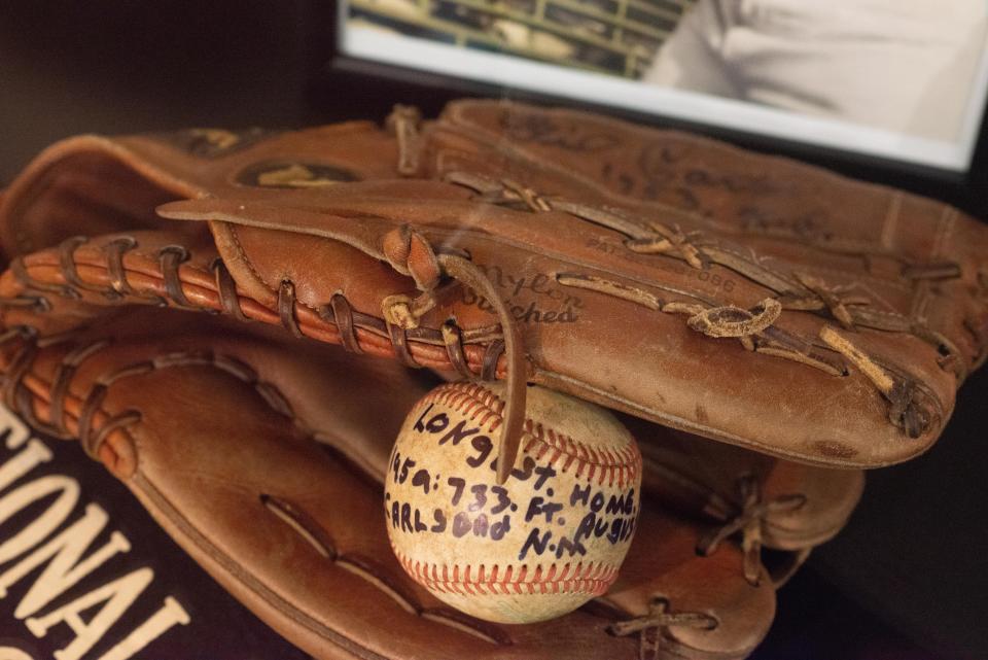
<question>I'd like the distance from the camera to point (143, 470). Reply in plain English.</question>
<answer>Looks like 410 mm.</answer>
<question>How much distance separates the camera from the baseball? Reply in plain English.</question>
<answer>The camera is 352 mm from the baseball.</answer>
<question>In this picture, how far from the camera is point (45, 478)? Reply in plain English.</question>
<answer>It's 456 mm away.</answer>
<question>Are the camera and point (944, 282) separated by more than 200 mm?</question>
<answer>yes</answer>
